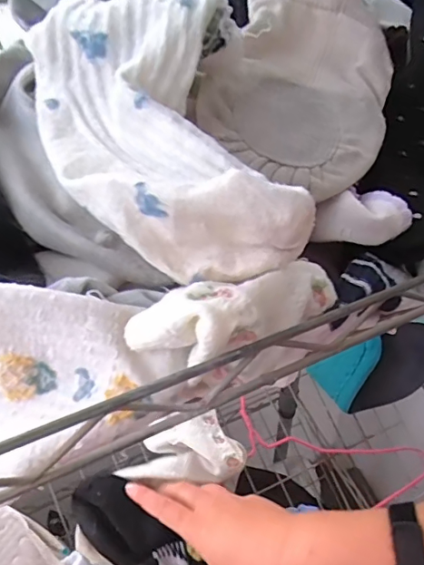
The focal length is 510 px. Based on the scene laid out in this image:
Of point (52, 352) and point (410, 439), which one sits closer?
point (52, 352)

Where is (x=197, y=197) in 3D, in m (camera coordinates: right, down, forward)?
(-0.005, -0.028, 0.178)

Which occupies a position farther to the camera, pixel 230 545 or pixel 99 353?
pixel 230 545

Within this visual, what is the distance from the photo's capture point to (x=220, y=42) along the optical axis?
0.239 meters

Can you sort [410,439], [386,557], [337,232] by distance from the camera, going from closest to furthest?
[337,232], [386,557], [410,439]

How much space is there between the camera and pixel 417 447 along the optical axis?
586 millimetres

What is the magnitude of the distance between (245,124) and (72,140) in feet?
0.280

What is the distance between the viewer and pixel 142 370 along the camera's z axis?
0.193m

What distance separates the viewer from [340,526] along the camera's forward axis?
1.210 ft

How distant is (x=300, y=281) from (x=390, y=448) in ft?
1.516

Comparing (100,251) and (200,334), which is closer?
(200,334)

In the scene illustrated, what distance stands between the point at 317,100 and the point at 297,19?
55mm

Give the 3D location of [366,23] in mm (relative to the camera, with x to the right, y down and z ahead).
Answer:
(89, -147, 307)

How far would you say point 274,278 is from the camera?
0.672 feet

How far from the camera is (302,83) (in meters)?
0.296

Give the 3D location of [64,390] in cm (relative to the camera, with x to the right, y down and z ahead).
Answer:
(-5.7, 4.2, 19.8)

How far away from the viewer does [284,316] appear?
20.5 cm

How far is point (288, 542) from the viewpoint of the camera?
1.235 feet

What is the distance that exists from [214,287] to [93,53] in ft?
0.385

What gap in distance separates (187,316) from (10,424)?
8.5 centimetres

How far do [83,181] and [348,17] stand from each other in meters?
0.198

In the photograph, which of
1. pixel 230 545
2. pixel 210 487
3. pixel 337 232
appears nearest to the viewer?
pixel 337 232

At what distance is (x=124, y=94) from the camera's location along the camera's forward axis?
21.7 centimetres
